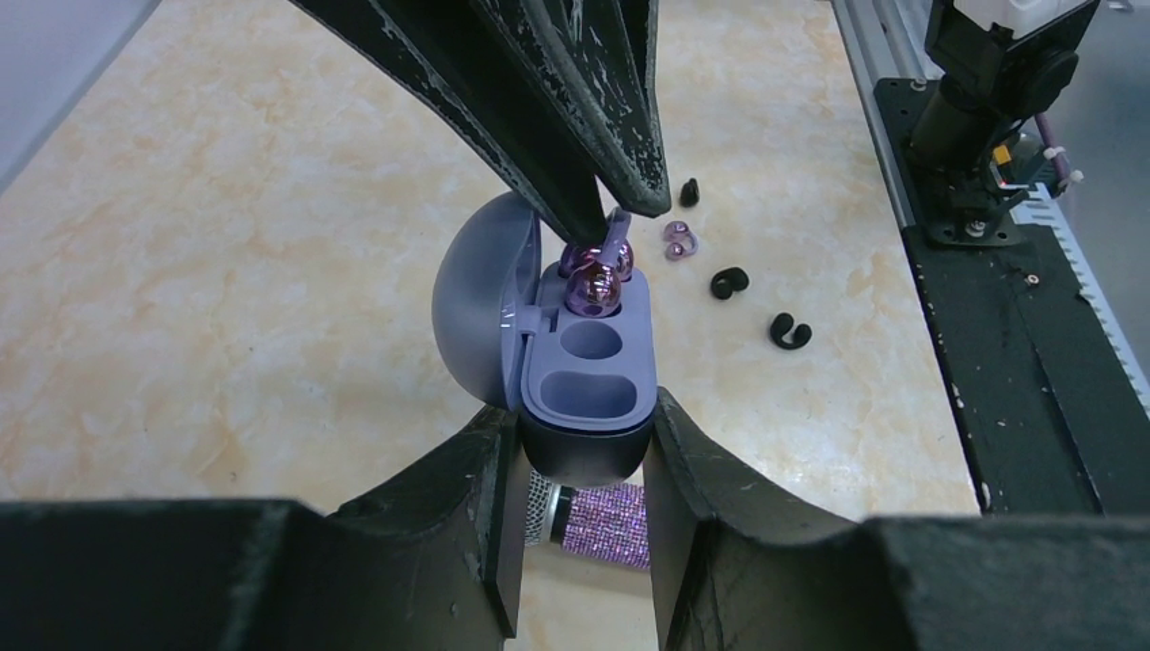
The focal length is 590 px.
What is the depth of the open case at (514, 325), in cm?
11.4
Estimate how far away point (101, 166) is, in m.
0.475
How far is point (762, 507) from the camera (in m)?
0.075
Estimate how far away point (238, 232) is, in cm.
43.9
